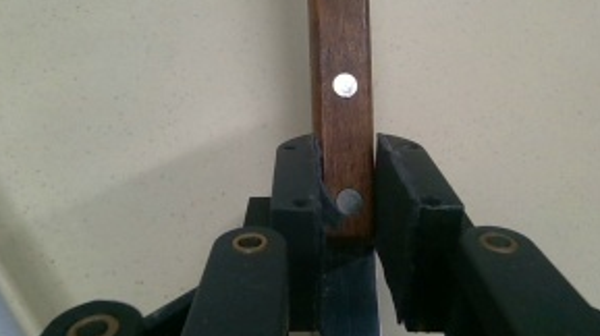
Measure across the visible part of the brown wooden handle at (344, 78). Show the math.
Actual size ≈ 1.3 cm
Endpoints: (313, 80), (371, 78)
Apparent size = √((371 − 313)² + (80 − 78)²) = 58 px
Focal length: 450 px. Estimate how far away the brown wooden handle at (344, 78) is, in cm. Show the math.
Depth = focal length × actual size / apparent size = 450 × 1.3 / 58 = 10.1 cm
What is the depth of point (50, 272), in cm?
10.3
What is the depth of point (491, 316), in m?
0.06
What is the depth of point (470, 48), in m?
0.16
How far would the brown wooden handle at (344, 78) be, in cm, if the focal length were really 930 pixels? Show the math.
Depth = focal length × actual size / apparent size = 930 × 1.3 / 58 = 20.8 cm
